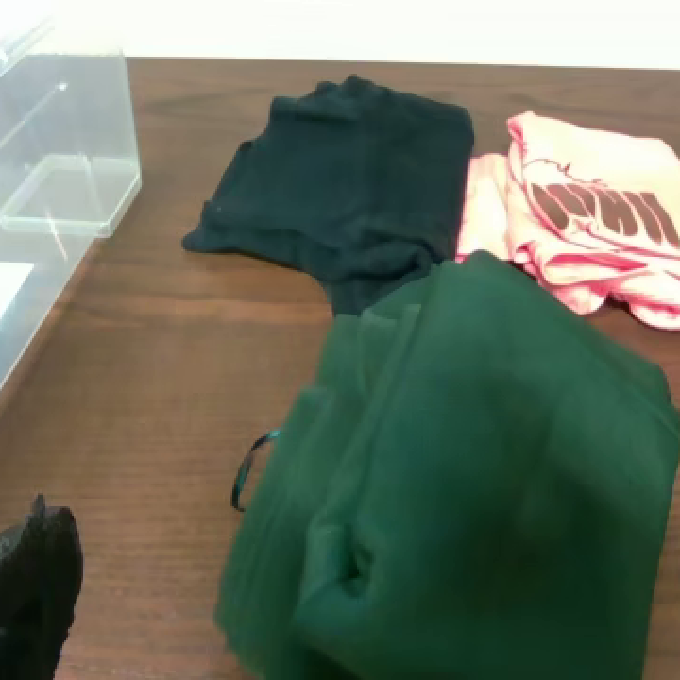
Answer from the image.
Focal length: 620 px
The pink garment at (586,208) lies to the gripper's right.
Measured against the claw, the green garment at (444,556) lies right.
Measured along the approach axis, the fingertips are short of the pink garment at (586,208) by 25.1 centimeters.
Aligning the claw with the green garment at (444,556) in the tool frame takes 1.7 centimeters right and 5.5 centimeters down.
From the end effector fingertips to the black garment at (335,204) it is 29.2 centimeters.
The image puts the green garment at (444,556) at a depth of 17.0 centimeters.
